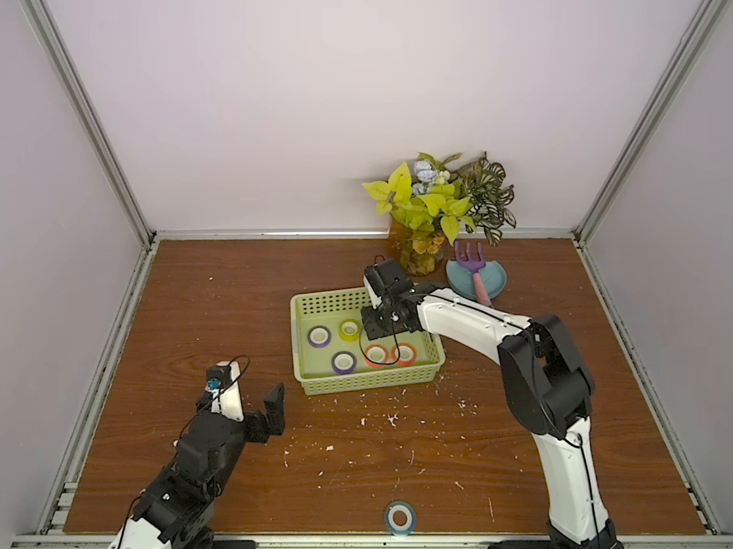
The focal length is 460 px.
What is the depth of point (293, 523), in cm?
79.2
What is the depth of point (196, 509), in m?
0.608
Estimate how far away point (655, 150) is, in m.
0.995
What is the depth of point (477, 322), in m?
0.635
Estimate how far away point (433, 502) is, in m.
0.812
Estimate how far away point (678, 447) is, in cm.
92.0
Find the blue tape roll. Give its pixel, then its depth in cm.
(400, 515), 79.8 cm
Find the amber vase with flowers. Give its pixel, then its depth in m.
(426, 202), 0.931 m
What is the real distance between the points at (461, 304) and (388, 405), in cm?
34.2
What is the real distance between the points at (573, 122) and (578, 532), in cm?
80.8
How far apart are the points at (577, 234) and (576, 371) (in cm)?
79.5
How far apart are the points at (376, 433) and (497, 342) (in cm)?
40.0
